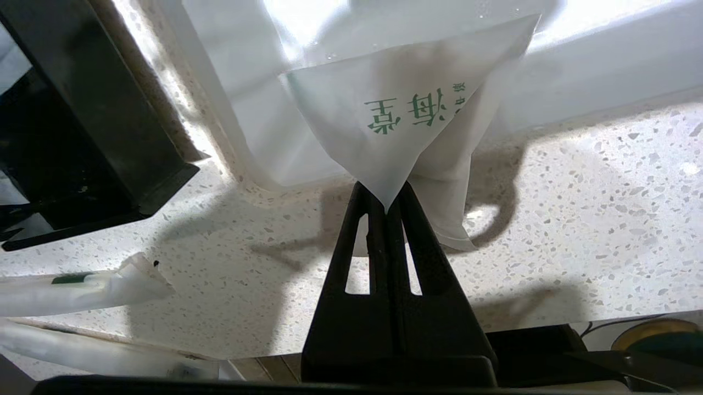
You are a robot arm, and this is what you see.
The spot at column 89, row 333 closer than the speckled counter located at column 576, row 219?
No.

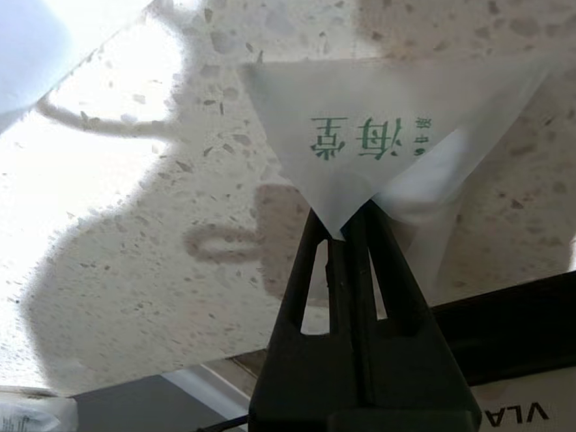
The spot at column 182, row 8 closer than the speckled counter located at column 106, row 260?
Yes.

